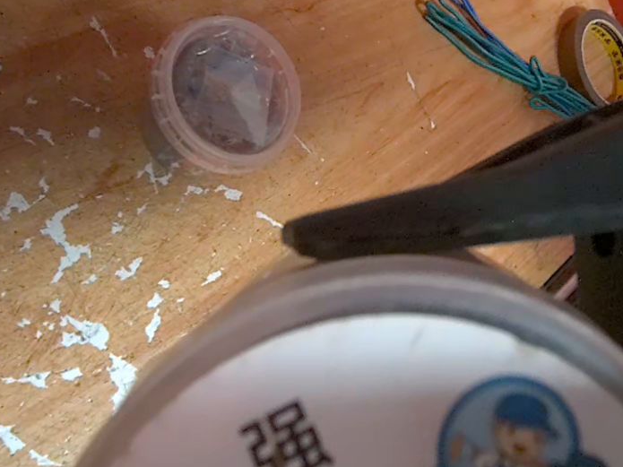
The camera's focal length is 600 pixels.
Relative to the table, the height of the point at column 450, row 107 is 0 millimetres.
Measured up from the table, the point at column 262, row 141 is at 64 millimetres.
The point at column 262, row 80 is 63 millimetres above the table.
